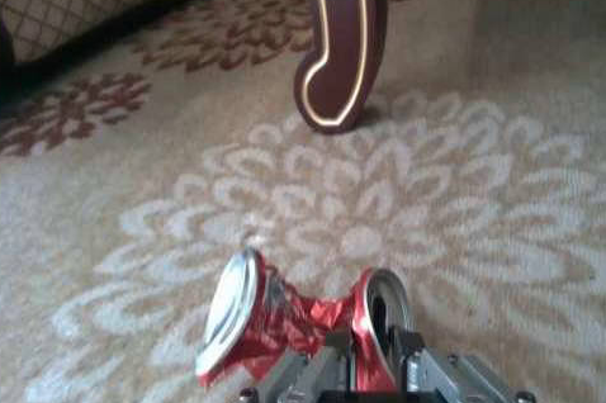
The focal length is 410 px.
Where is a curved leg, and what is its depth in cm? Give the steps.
Location: (339, 20)
Edge pixels: (312, 17), (387, 15)
Size in the image = sqrt((387 - 312)^2 + (17 - 15)^2) = 75 px
Physical size ≈ 7.2 cm
Distance from the camera = focal length * physical size / size in the image = 410 * 7.2 / 75 = 39.4 cm
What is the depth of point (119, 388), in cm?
24.3
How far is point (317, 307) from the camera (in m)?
0.220
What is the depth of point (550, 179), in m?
0.339
